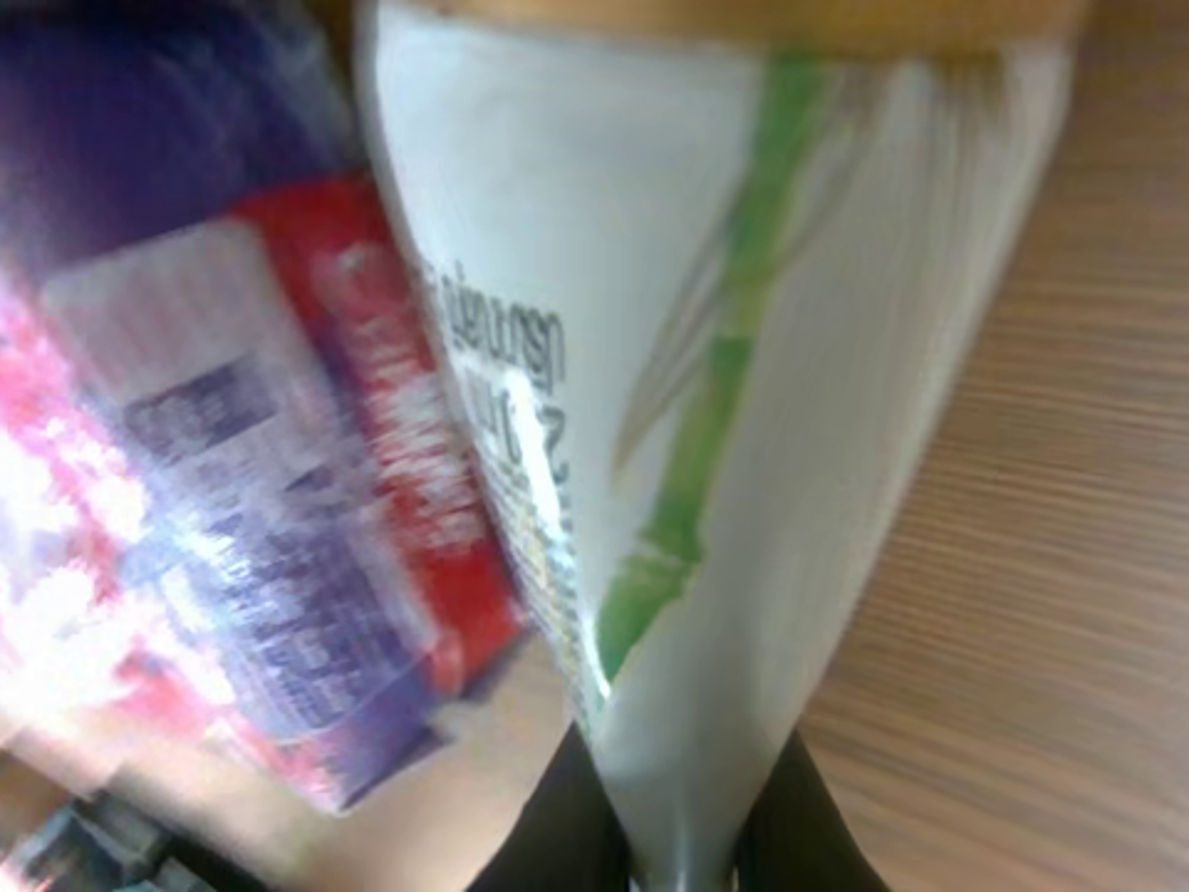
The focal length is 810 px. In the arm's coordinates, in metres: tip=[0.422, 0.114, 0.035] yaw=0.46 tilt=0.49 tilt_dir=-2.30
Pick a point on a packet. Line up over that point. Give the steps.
Packet: at (707, 372)
Spot straight below the gripper: (788, 542)
Error right in the picture ≈ -0.002 m
Error up in the picture ≈ 0.043 m
Picture right, in the arm's axes = (cos(yaw), sin(yaw)) = (cos(0.46), sin(0.46)) = (0.896, 0.444)
Picture up, in the arm's axes = (-sin(yaw), cos(yaw)) = (-0.444, 0.896)
Move = error right · picture right + error up · picture up = -0.002 · (0.896, 0.444) + 0.043 · (-0.444, 0.896) = (-0.021, 0.038) m
Target = tip + move = (0.422, 0.114) + (-0.021, 0.038) = (0.401, 0.152) m
Distance to move = √((-0.021)² + 0.038²) = 0.043 m
Lined up to begin with (within 0.02 m)? 0.043 ≥ 0.02, so no
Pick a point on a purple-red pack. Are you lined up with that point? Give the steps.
Purple-red pack: at (162, 472)
Spot straight below the gripper: (788, 542)
Error right in the picture ≈ -0.068 m
Error up in the picture ≈ 0.023 m
Picture right, in the arm's axes = (cos(yaw), sin(yaw)) = (cos(0.46), sin(0.46)) = (0.896, 0.444)
Picture up, in the arm's axes = (-sin(yaw), cos(yaw)) = (-0.444, 0.896)
Move = error right · picture right + error up · picture up = -0.068 · (0.896, 0.444) + 0.023 · (-0.444, 0.896) = (-0.071, -0.010) m
Target = tip + move = (0.422, 0.114) + (-0.071, -0.010) = (0.351, 0.104) m
Distance to move = √((-0.071)² + (-0.010)²) = 0.072 m
Lined up (within 0.02 m)? 0.072 ≥ 0.02, so no
